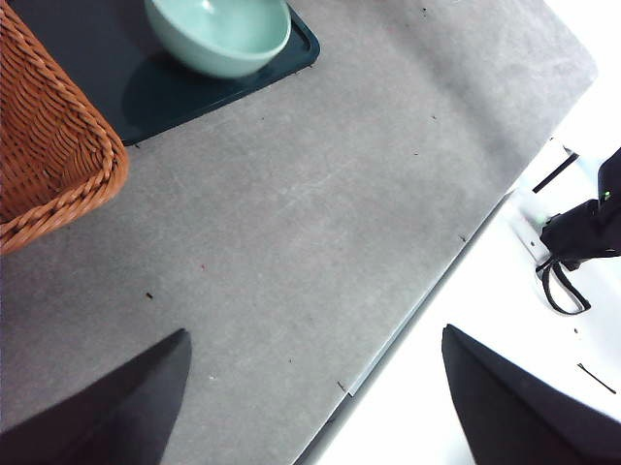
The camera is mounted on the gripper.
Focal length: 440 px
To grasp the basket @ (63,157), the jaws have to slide left.
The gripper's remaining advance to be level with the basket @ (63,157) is 0.18 metres.
